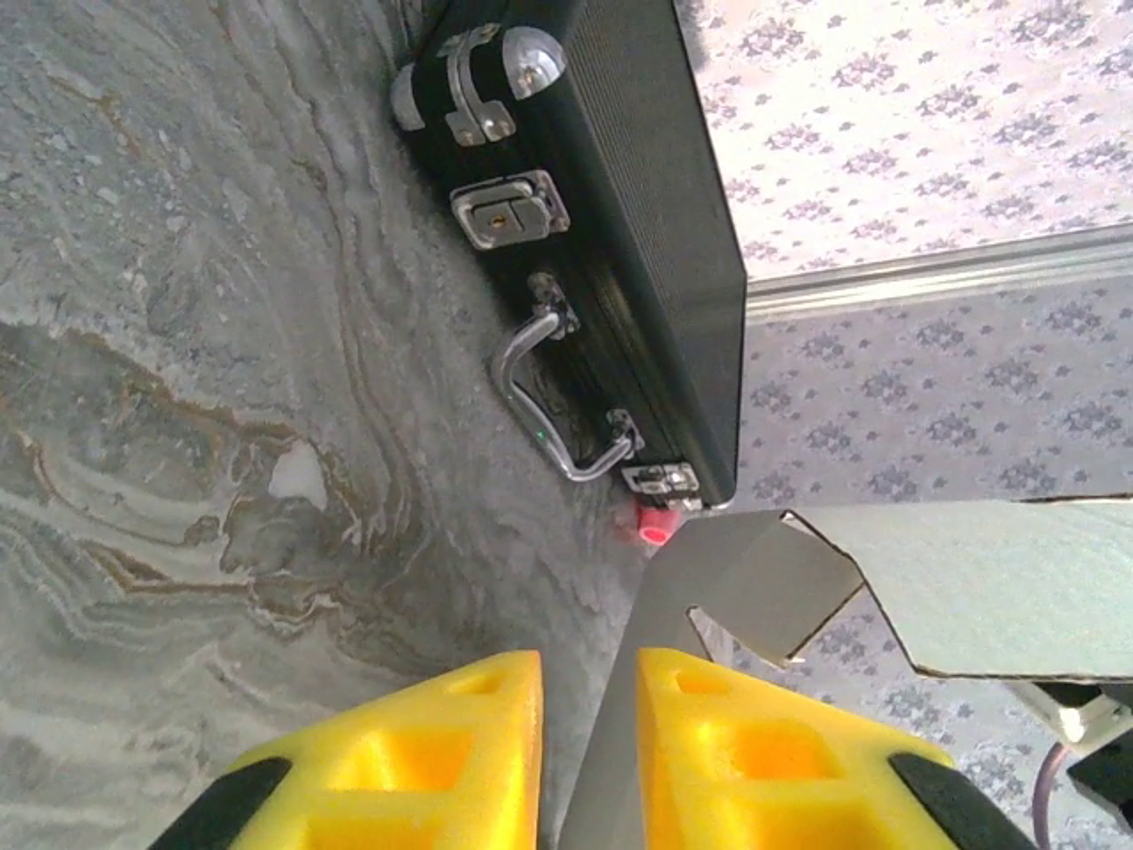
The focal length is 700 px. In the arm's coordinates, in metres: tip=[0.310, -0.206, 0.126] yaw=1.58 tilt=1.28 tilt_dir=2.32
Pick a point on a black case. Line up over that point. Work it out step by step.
Black case: at (553, 115)
Spot straight below the gripper: (56, 661)
Gap right in the picture ≈ 0.086 m
Gap up in the picture ≈ 0.166 m
Picture right, in the arm's axes = (cos(yaw), sin(yaw)) = (cos(1.58), sin(1.58)) = (-0.009, 1.000)
Picture up, in the arm's axes = (-sin(yaw), cos(yaw)) = (-1.000, -0.009)
Move = gap right × picture right + gap up × picture up = 0.086 × (-0.009, 1.000) + 0.166 × (-1.000, -0.009) = (-0.167, 0.085) m
New position = tip + move = (0.310, -0.206) + (-0.167, 0.085) = (0.143, -0.121) m
Distance to move = √((-0.167)² + 0.085²) = 0.187 m
Lined up before moving (within 0.02 m)? 0.187 ≥ 0.02, so no
